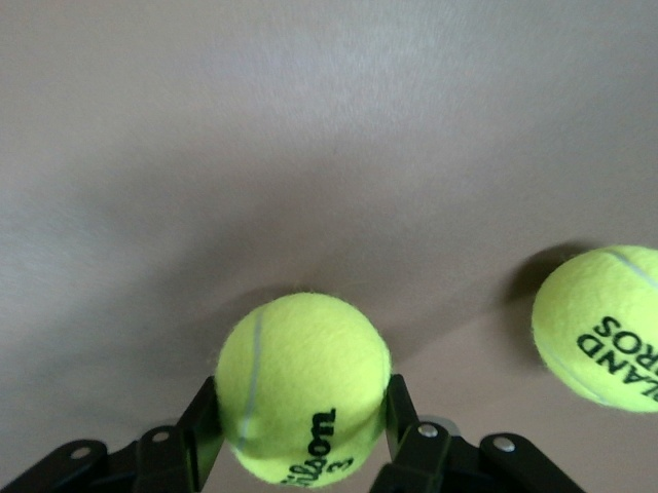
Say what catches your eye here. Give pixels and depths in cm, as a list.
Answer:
- tennis ball (304, 386): 12.3 cm

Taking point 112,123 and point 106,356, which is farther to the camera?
point 106,356

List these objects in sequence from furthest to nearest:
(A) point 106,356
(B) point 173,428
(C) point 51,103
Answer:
(A) point 106,356, (C) point 51,103, (B) point 173,428

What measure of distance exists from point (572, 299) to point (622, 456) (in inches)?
5.77

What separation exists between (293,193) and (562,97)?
124 millimetres

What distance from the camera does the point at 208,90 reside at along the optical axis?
15.9 centimetres

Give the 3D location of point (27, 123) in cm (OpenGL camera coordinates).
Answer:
(-12.1, 4.9, -15.6)

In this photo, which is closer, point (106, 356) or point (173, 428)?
point (173, 428)

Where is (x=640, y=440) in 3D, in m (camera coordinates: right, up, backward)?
(0.178, -0.111, -0.227)

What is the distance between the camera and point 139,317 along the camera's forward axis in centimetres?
18.2

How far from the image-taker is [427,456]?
0.101 metres

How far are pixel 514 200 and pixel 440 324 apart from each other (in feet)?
0.223

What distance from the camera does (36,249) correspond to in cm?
17.0

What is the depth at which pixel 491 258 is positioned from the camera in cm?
18.8

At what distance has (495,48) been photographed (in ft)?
0.535

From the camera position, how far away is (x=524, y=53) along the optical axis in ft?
0.540

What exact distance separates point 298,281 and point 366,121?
77mm

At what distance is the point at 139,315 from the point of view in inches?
7.17
